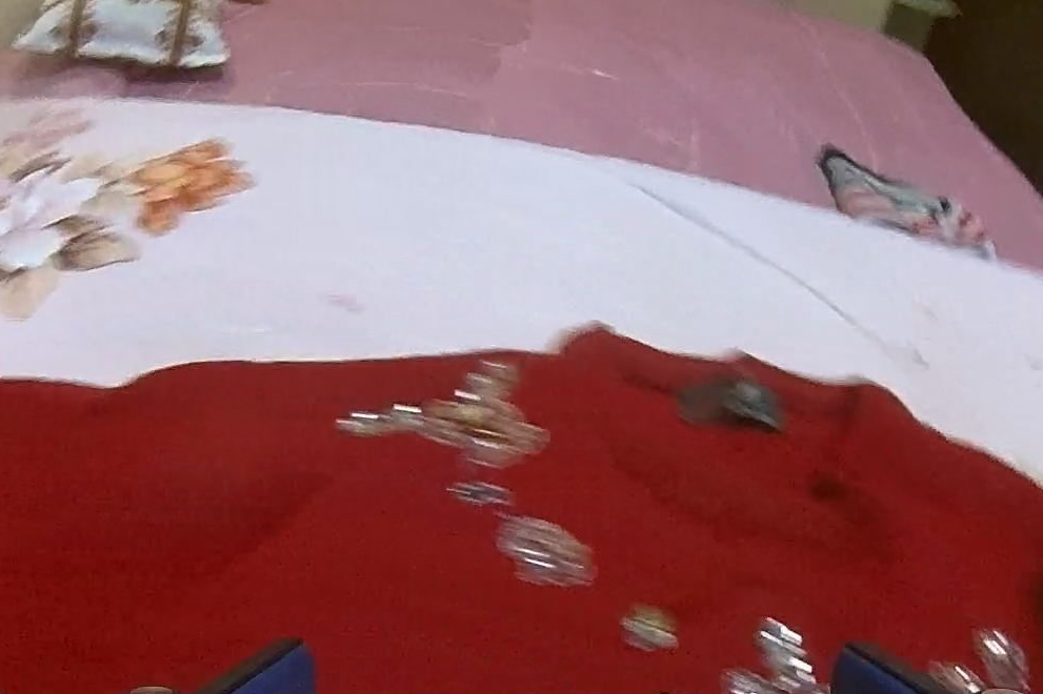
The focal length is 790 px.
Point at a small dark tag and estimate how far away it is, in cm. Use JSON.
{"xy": [729, 405], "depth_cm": 30.9}
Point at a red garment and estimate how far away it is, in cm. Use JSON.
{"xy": [177, 531], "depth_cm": 22.6}
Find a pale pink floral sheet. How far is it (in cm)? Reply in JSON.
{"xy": [324, 237], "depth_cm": 35.3}
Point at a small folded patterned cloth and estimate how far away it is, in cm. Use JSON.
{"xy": [898, 200], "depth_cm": 99.6}
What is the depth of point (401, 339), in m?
0.316
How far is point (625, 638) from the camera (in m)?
0.232
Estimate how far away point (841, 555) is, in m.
0.263
